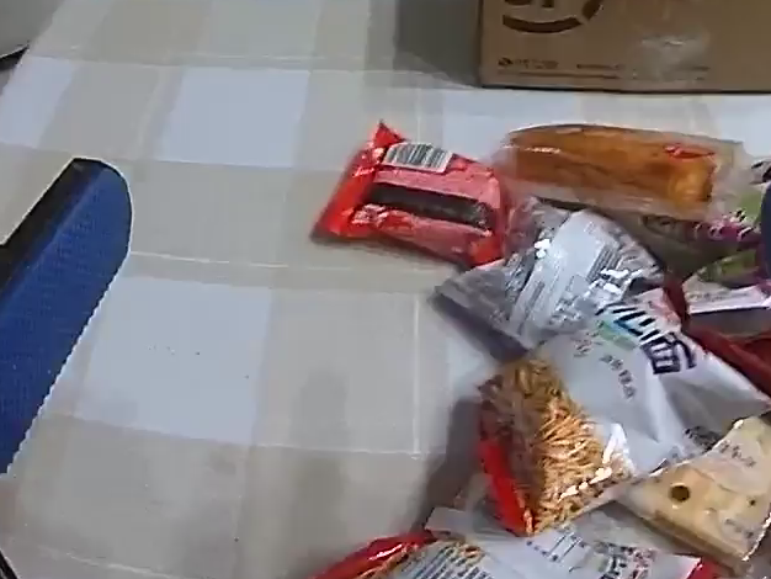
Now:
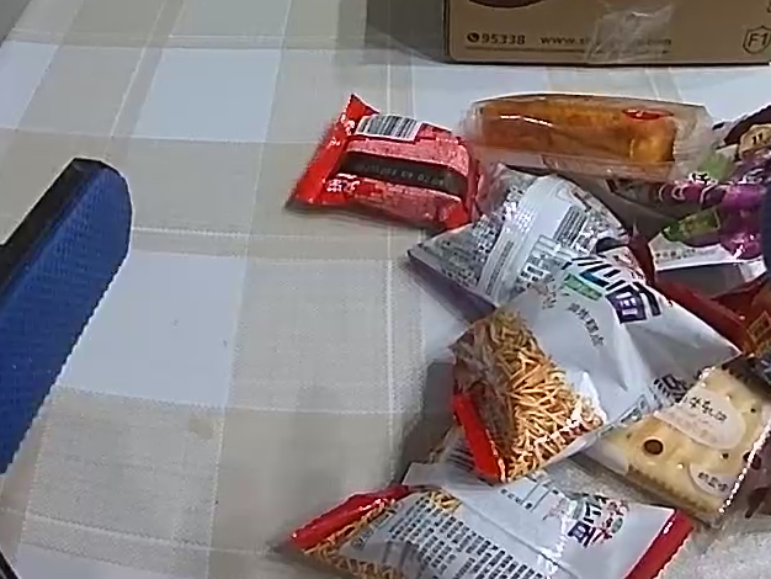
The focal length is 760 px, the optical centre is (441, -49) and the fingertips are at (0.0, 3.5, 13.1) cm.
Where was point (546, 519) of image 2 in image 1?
[572, 572]
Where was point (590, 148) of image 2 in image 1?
[625, 184]
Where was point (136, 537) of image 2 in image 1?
[157, 573]
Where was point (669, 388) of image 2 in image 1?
[700, 438]
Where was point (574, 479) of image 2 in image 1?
[601, 531]
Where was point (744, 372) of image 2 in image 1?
out of view
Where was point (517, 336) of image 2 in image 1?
[548, 385]
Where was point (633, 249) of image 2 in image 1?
[667, 290]
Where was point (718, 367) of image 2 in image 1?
[751, 418]
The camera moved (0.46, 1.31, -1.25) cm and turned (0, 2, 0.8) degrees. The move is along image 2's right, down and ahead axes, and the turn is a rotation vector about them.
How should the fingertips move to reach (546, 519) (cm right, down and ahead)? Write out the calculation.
In image 1: (572, 572)
Lens distortion: too large to triangulate
Depth ≈ 19.5 cm
Right of the camera ≈ 3.4 cm
Down from the camera ≈ 18.6 cm
From the fingertips = (right, down, depth) - fingertips = (3.4, 18.6, 19.5) - (0.0, 3.5, 13.1) = (3.4, 15.1, 6.4) cm
Between the fingers? no
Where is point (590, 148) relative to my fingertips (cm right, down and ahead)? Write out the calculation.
In image 1: (625, 184)
Lens distortion: too large to triangulate
Depth ≈ 33.9 cm
Right of the camera ≈ 6.9 cm
Down from the camera ≈ 9.1 cm
From the fingertips = (right, down, depth) - fingertips = (6.9, 9.1, 33.9) - (0.0, 3.5, 13.1) = (6.9, 5.6, 20.8) cm
Between the fingers? no
